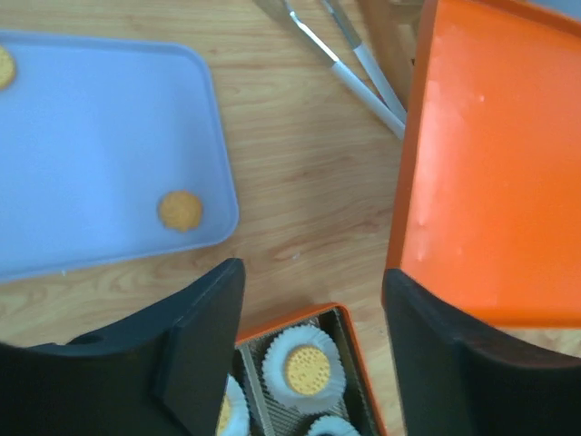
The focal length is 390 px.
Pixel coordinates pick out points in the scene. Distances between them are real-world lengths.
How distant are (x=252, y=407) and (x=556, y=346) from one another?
504mm

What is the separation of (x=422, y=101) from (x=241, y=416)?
1.010 feet

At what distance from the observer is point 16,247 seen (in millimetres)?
337

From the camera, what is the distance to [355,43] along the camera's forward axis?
54.0cm

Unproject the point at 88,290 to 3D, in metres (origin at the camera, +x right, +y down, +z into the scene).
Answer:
(-0.177, 0.064, 0.353)

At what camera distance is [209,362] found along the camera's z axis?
0.340 ft

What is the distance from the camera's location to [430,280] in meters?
0.240

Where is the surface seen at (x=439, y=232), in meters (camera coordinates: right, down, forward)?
(0.094, 0.009, 0.241)

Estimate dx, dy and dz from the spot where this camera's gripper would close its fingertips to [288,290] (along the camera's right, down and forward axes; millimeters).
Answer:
(-10, 58, 278)

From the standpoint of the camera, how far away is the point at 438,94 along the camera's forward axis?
23.7cm

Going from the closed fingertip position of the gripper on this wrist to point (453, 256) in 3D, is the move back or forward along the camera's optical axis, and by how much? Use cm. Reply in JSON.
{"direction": "forward", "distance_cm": 9.7}

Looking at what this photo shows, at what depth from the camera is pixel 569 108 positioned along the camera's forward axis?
26.8 cm

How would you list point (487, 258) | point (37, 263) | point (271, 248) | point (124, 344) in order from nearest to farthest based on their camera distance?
point (124, 344) < point (487, 258) < point (37, 263) < point (271, 248)

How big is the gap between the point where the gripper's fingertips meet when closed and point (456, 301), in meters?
0.144

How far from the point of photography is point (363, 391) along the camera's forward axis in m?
0.389

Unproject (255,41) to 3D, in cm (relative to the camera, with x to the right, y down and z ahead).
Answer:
(-4.2, -21.7, 48.5)

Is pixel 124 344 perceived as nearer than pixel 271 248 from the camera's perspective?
Yes

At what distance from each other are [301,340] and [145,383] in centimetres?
35.1

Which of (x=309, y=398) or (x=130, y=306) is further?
(x=309, y=398)

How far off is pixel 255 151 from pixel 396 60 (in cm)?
24.9

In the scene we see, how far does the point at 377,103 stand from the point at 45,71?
373 millimetres

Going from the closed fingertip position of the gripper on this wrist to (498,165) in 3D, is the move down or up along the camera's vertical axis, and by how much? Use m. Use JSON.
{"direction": "up", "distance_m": 0.055}

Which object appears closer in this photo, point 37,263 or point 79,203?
point 37,263

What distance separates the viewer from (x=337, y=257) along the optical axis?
460mm

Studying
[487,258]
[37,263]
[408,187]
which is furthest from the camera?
[37,263]

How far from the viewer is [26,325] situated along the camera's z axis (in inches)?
12.97
